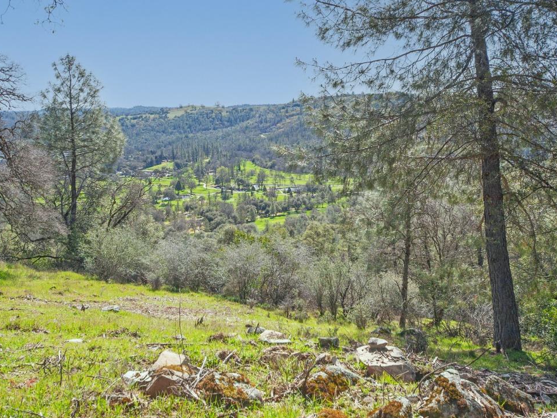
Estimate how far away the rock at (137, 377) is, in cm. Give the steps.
Edges: (122, 379), (149, 374)
Real size ≈ 29.7 cm
Apparent size = √((149 - 122)² + (379 - 374)²) = 27 px
Focal length ≈ 360 px
Depth = focal length · real size / apparent size = 360 · 29.7 / 27 = 396.0 cm
